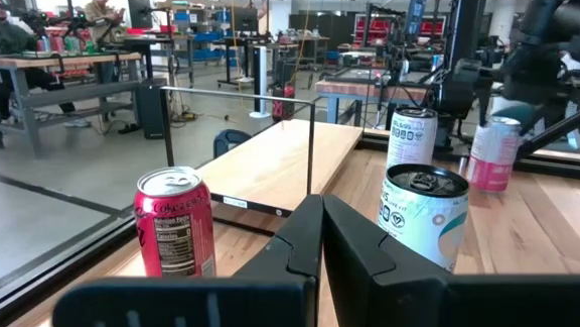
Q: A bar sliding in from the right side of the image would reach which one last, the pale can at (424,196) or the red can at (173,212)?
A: The red can.
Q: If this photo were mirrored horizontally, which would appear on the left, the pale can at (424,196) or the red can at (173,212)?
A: The pale can.
